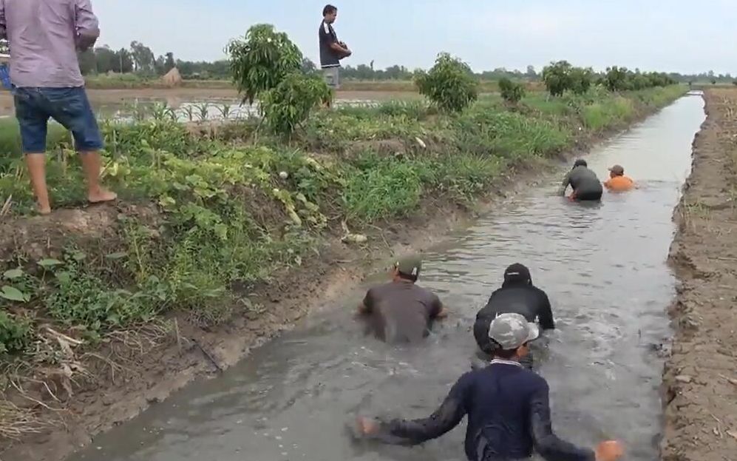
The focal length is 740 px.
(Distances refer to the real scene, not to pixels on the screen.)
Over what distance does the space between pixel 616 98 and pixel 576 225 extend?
24.8m

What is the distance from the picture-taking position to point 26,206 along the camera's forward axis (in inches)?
223

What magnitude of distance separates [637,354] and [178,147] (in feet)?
17.5

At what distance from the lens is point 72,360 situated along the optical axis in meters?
4.77

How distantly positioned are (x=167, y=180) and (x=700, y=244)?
5830mm

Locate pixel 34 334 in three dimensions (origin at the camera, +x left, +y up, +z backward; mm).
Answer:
(2151, -666, -4785)

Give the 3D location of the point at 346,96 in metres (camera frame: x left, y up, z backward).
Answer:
(0.92, 5.55, -30.84)

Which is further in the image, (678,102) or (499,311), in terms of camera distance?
(678,102)

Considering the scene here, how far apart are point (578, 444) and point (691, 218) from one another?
593 cm

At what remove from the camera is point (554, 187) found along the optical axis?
14141 mm

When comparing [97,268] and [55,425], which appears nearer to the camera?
[55,425]

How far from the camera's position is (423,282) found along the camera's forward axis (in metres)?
7.89

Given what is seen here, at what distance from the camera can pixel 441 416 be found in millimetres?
4141

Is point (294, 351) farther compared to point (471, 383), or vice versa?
point (294, 351)

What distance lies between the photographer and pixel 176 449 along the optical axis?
455 cm

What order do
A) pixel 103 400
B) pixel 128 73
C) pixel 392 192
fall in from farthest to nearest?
pixel 128 73, pixel 392 192, pixel 103 400

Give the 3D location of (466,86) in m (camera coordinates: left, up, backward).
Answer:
(-2.09, 3.09, -15.92)

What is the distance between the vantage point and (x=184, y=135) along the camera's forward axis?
8859 mm

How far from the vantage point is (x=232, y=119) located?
10.5 metres

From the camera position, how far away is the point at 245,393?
529cm

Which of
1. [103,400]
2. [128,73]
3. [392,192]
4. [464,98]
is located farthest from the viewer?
[128,73]

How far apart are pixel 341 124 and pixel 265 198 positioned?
419cm

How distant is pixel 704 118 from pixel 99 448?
1490 inches
